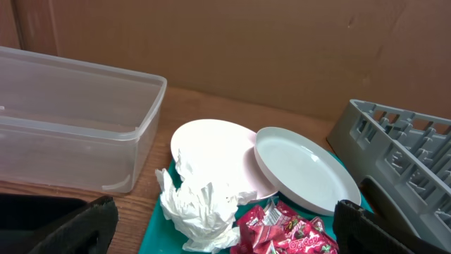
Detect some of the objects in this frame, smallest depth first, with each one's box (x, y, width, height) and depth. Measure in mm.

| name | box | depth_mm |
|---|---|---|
| crumpled white tissue | [156, 151, 101, 102] | 226 |
| red candy wrapper | [230, 200, 108, 54] | 241 |
| teal tray | [139, 161, 233, 93] | 245 |
| gray dish rack | [327, 99, 124, 152] | 329 |
| clear plastic bin | [0, 47, 167, 146] | 385 |
| white round plate | [254, 127, 107, 89] | 390 |
| white round plate | [171, 119, 107, 81] | 403 |

